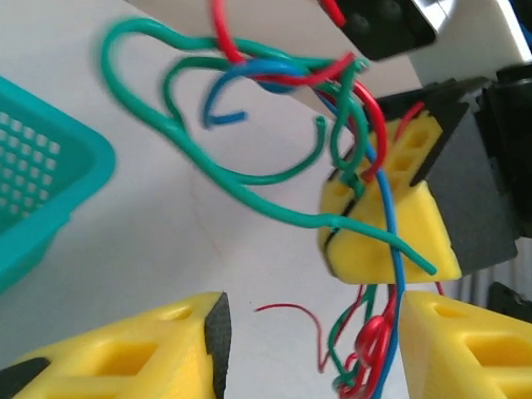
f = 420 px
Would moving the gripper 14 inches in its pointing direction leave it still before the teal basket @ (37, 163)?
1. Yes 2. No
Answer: 2. No
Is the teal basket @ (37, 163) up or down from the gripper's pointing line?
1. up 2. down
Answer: 2. down
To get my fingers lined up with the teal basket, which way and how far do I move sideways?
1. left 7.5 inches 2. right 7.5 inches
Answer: 1. left 7.5 inches
